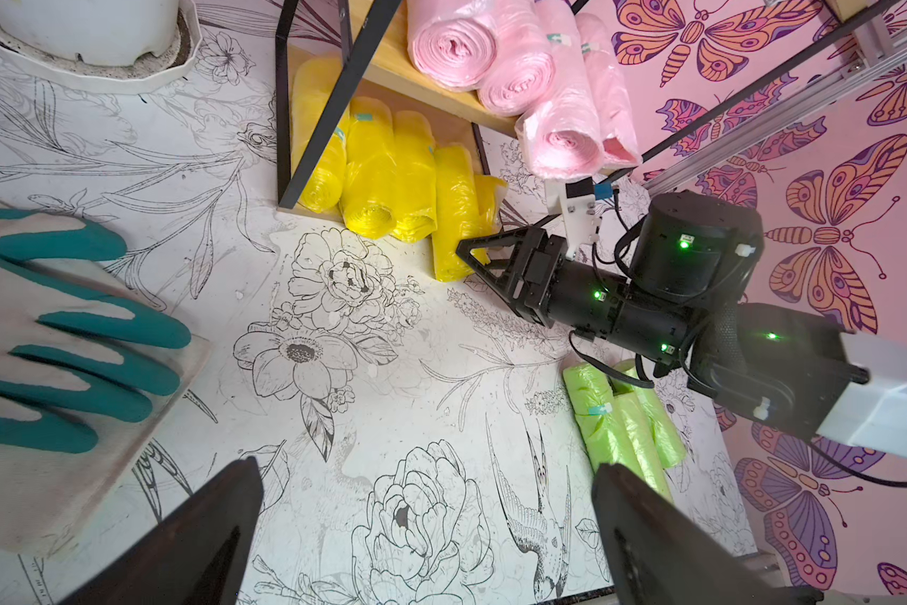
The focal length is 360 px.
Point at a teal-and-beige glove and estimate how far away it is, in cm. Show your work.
Position in the image: (48, 342)
Edge pixels: (63, 216), (63, 451)
Apparent size = 451 − 216 = 235 px
Physical size ≈ 12.8 cm
Depth = focal length × physical size ÷ apparent size = 360 × 12.8 ÷ 235 = 19.6 cm
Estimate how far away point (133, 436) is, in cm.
22.0
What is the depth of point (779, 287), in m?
0.690
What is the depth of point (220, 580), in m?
0.080
